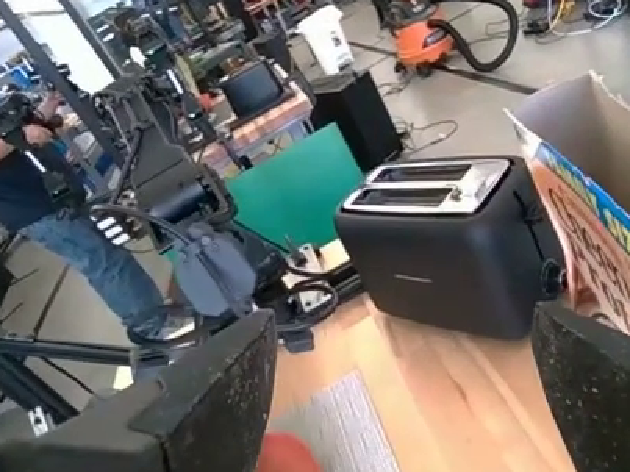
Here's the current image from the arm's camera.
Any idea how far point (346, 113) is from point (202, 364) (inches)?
113.7
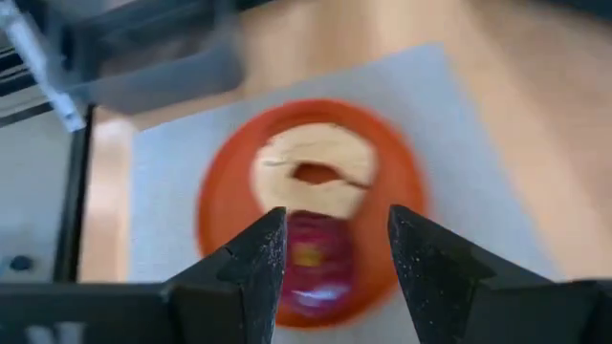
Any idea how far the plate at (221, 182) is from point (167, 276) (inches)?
4.0
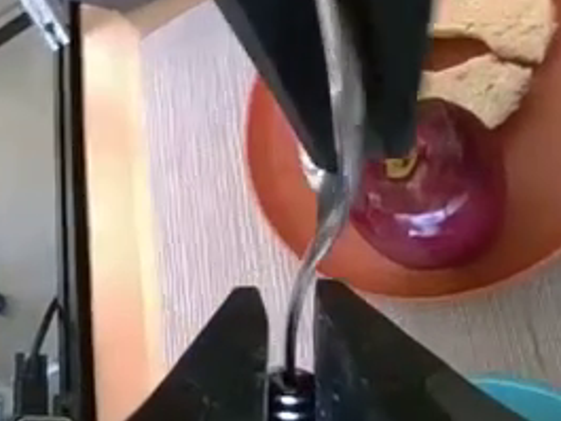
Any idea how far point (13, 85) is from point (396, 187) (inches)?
79.6
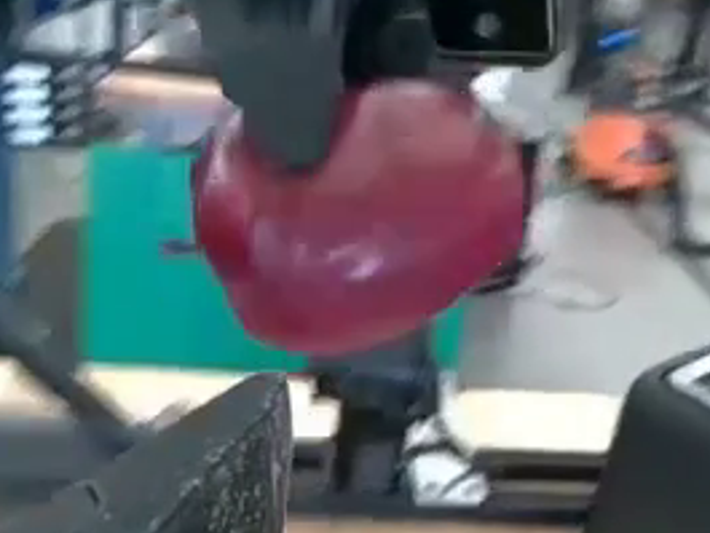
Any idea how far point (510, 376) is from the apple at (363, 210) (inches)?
92.6
